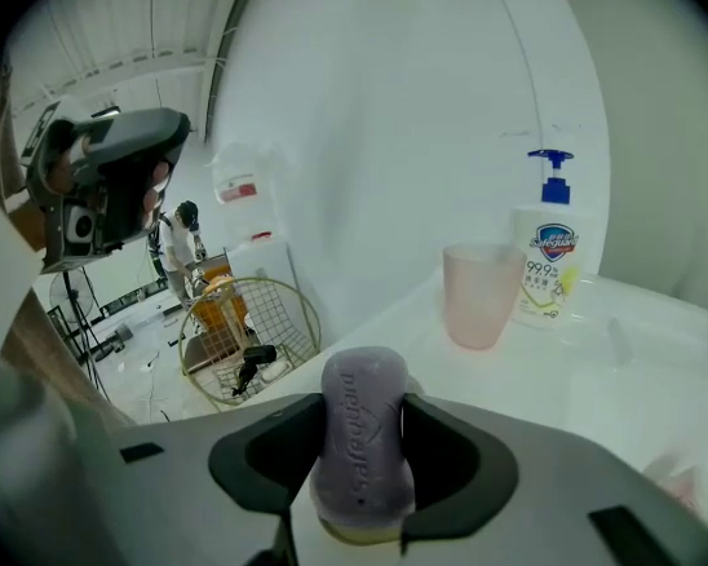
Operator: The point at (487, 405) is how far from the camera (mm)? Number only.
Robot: 116
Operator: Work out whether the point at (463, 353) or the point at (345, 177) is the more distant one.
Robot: point at (345, 177)
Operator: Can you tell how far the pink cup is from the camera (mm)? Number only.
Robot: 159
